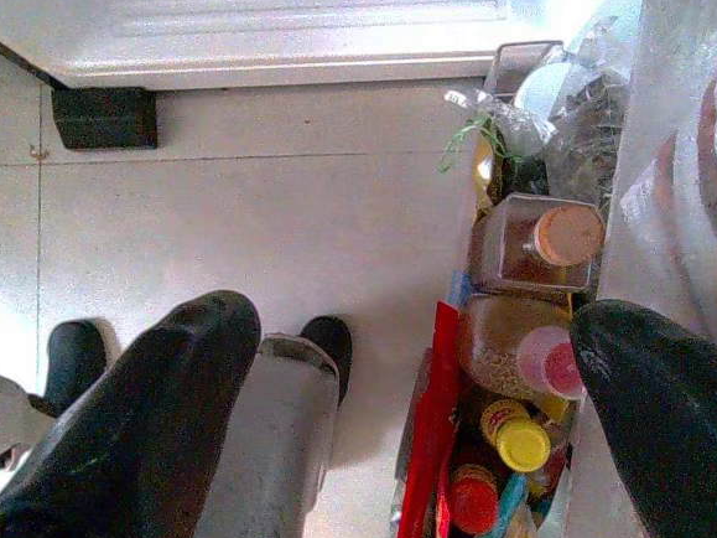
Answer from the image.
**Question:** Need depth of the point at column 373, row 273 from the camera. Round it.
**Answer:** ~25 inches

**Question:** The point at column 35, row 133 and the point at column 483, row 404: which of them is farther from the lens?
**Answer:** the point at column 35, row 133

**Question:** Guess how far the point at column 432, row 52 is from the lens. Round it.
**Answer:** ~22 inches

